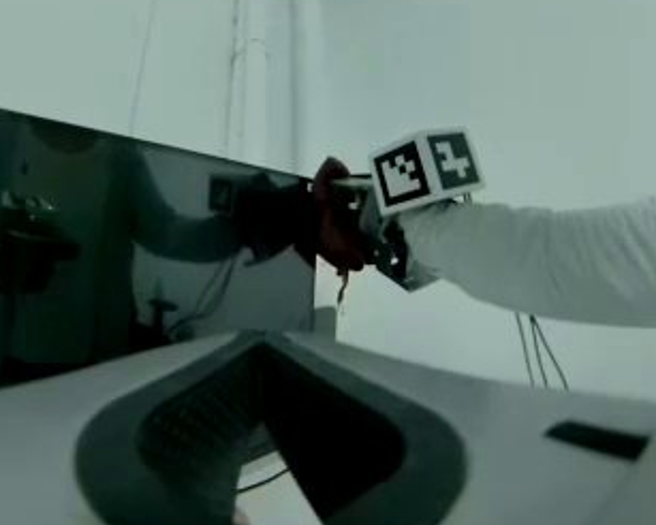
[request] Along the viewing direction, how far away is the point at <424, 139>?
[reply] 26.2 centimetres.
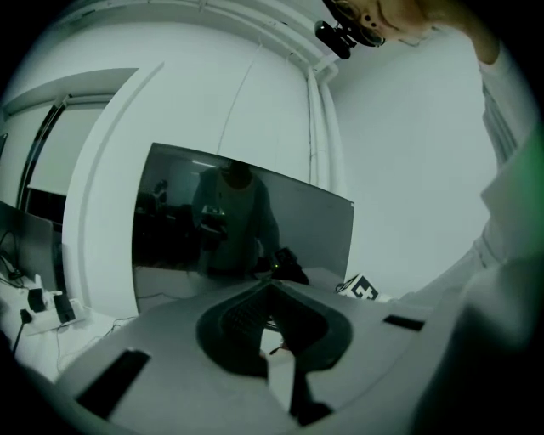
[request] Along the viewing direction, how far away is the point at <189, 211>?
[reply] 20.7 centimetres.
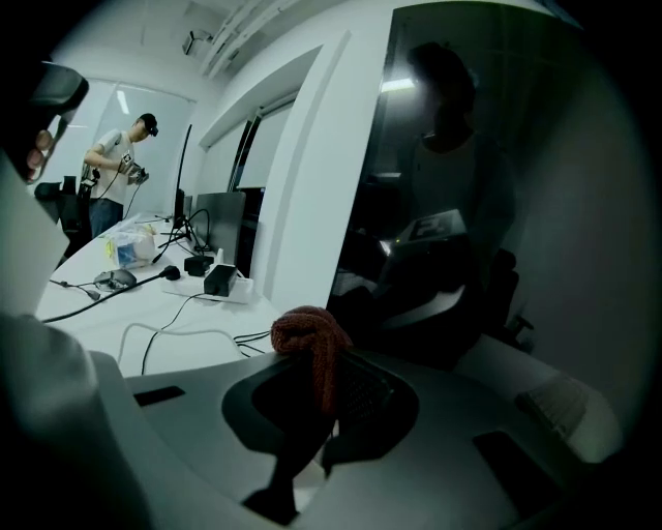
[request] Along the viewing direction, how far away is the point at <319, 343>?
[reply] 8.8 centimetres.
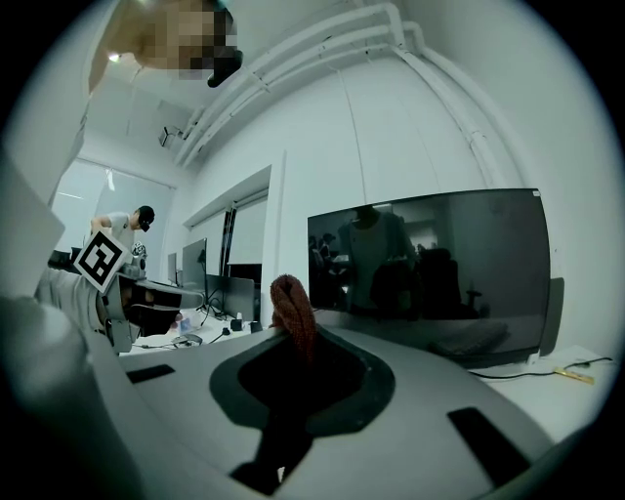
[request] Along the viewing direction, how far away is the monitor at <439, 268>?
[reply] 23.6 centimetres.
